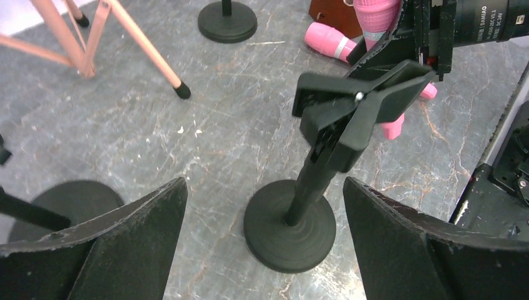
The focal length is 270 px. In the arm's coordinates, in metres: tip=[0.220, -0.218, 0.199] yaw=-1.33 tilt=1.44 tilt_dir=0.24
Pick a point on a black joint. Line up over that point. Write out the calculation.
Black joint: pixel (182, 90)
Where the gripper would land: (258, 251)
Error right in the image ≈ -0.115 m
Error up in the image ≈ 0.221 m
Image right, in the arm's axes = (cos(yaw), sin(yaw)) = (cos(-1.33), sin(-1.33)) = (0.238, -0.971)
Image up, in the arm's axes = (-sin(yaw), cos(yaw)) = (0.971, 0.238)
Move = error right × image right + error up × image up = -0.115 × (0.238, -0.971) + 0.221 × (0.971, 0.238) = (0.187, 0.164) m
Goal = tip + move = (0.220, -0.218) + (0.187, 0.164) = (0.407, -0.054) m
Distance to move = √(0.187² + 0.164²) = 0.249 m
Already lined up (within 0.02 m)? 0.249 ≥ 0.02, so no
